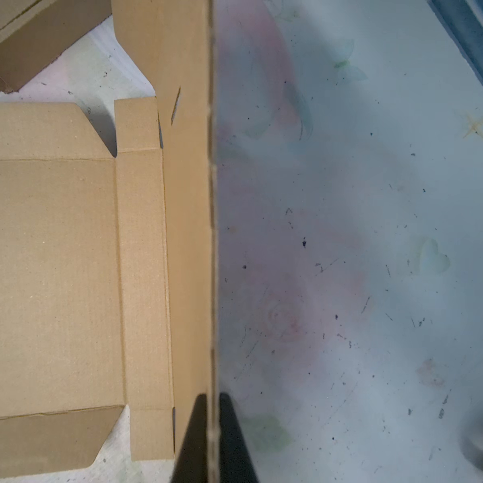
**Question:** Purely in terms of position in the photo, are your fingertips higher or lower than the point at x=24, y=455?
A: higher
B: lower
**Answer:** A: higher

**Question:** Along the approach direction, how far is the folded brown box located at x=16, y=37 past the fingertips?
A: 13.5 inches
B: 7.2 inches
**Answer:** B: 7.2 inches

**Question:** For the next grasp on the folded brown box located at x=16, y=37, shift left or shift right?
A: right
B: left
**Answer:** B: left

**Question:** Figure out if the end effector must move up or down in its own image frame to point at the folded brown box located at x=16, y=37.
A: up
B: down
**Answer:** A: up

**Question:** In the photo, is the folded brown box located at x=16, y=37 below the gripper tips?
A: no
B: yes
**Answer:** A: no

